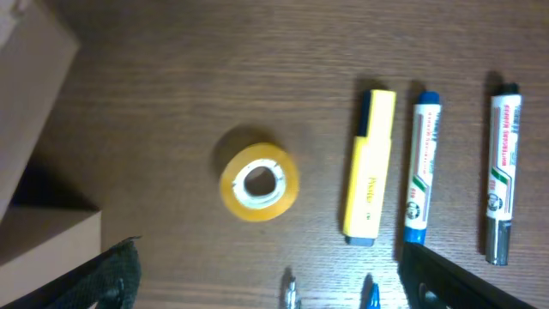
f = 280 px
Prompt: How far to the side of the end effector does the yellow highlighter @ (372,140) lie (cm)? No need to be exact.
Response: right by 7 cm

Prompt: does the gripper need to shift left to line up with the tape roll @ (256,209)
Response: yes

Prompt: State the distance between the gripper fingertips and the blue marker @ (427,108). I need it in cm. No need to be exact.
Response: 17 cm

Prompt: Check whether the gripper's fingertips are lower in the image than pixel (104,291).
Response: no

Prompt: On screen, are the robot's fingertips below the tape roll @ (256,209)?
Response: yes

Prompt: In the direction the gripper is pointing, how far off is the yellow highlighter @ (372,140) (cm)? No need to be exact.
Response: 11 cm

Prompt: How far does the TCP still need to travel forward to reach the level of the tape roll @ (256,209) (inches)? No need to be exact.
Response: 4 in

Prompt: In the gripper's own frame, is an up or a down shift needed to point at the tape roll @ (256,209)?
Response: down

